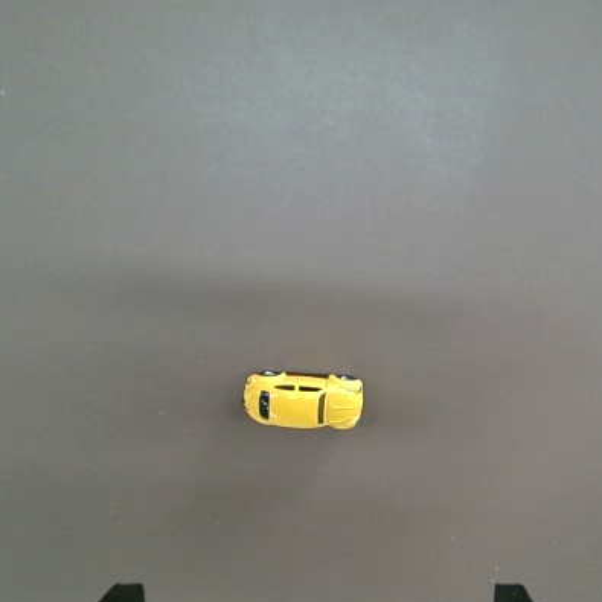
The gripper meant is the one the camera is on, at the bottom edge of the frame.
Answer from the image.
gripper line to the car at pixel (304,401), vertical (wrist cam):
up 0.7 cm
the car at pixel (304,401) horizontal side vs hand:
left
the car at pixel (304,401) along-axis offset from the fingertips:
34.7 cm
